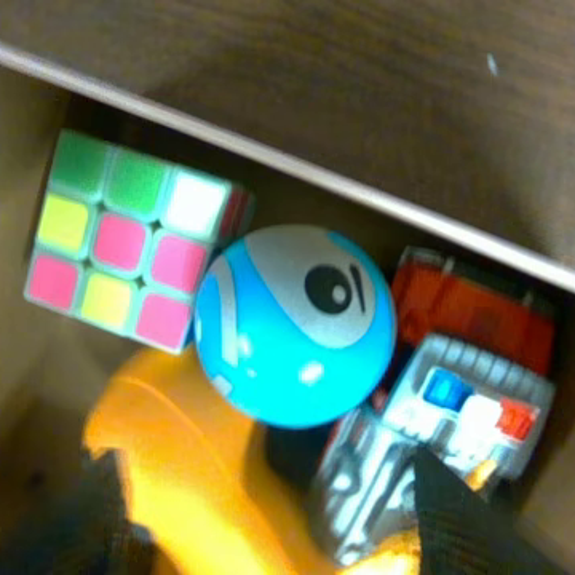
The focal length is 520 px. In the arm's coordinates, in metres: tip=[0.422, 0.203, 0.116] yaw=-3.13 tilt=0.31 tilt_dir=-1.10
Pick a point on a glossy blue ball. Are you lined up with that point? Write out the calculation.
Glossy blue ball: pixel (294, 321)
Where the gripper would land: (276, 394)
Error right in the picture ≈ 0.004 m
Error up in the picture ≈ 0.019 m
Picture right, in the arm's axes = (cos(yaw), sin(yaw)) = (cos(-3.13), sin(-3.13)) = (-1.000, -0.012)
Picture up, in the arm's axes = (-sin(yaw), cos(yaw)) = (0.012, -1.000)
Move = error right × picture right + error up × picture up = 0.004 × (-1.000, -0.012) + 0.019 × (0.012, -1.000) = (-0.004, -0.019) m
New position = tip + move = (0.422, 0.203) + (-0.004, -0.019) = (0.418, 0.184) m
Distance to move = √((-0.004)² + (-0.019)²) = 0.019 m
Lined up (within 0.02 m)? 0.019 < 0.02, so yes
